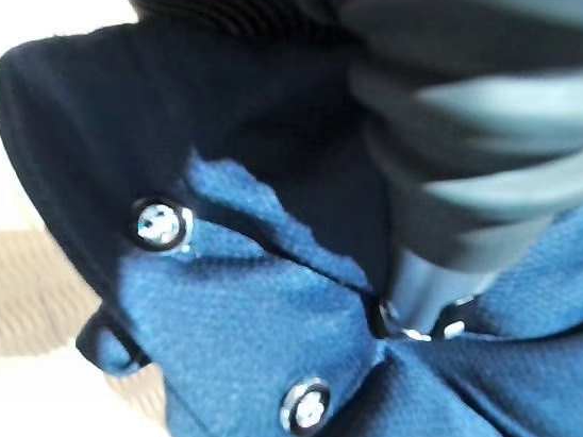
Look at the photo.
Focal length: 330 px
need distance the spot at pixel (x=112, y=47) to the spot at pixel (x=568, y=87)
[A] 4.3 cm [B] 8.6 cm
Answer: B
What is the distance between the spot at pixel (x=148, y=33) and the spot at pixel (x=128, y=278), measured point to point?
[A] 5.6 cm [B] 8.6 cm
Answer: A
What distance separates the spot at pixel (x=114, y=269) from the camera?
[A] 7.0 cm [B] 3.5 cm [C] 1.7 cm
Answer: A
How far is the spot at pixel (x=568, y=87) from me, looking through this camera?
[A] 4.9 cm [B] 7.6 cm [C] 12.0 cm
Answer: A
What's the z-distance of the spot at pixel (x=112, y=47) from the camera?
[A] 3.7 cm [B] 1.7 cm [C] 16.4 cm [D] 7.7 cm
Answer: D
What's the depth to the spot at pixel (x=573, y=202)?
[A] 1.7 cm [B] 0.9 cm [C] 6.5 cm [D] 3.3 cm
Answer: C
